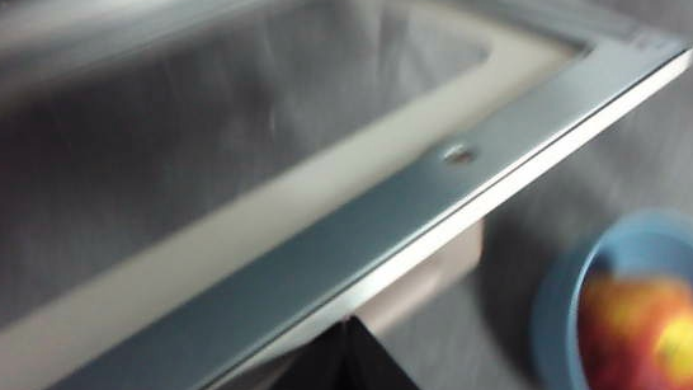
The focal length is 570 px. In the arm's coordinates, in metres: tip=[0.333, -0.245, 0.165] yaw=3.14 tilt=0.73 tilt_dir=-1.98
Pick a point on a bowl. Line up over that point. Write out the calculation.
Bowl: at (658, 243)
Where the gripper would land: (236, 353)
Offset right in the picture: about 0.219 m
Offset up in the picture: about 0.058 m
Picture right, in the arm's axes = (cos(yaw), sin(yaw)) = (cos(3.14), sin(3.14)) = (-1.000, 0.002)
Picture up, in the arm's axes = (-sin(yaw), cos(yaw)) = (-0.002, -1.000)
Move = offset right * picture right + offset up * picture up = 0.219 * (-1.000, 0.002) + 0.058 * (-0.002, -1.000) = (-0.219, -0.058) m
Goal = tip + move = (0.333, -0.245) + (-0.219, -0.058) = (0.114, -0.303) m
Length of the move = sqrt((-0.219)^2 + (-0.058)^2) = 0.227 m
Lined up before moving (within 0.02 m)? 0.227 >= 0.02, so no
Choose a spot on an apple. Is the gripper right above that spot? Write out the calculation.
Apple: at (649, 336)
Where the gripper would land: (236, 353)
Offset right in the picture: about 0.182 m
Offset up in the picture: about 0.007 m
Picture right, in the arm's axes = (cos(yaw), sin(yaw)) = (cos(3.14), sin(3.14)) = (-1.000, 0.002)
Picture up, in the arm's axes = (-sin(yaw), cos(yaw)) = (-0.002, -1.000)
Move = offset right * picture right + offset up * picture up = 0.182 * (-1.000, 0.002) + 0.007 * (-0.002, -1.000) = (-0.182, -0.007) m
Goal = tip + move = (0.333, -0.245) + (-0.182, -0.007) = (0.151, -0.252) m
Length of the move = sqrt((-0.182)^2 + (-0.007)^2) = 0.182 m
Lined up (within 0.02 m)? 0.182 >= 0.02, so no
